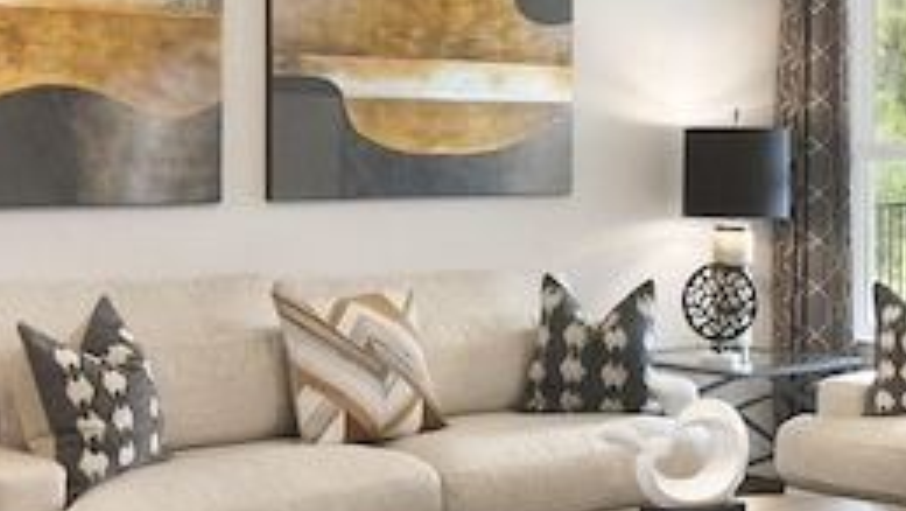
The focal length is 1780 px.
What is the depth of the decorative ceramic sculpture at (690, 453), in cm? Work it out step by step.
Edges: (632, 454), (750, 454)
Physical span ≈ 27.3 cm
Span in pixels = 750 - 632 = 118 px
Distance from the camera = focal length × physical span / span in pixels = 1780 × 27.3 / 118 = 411.8 cm
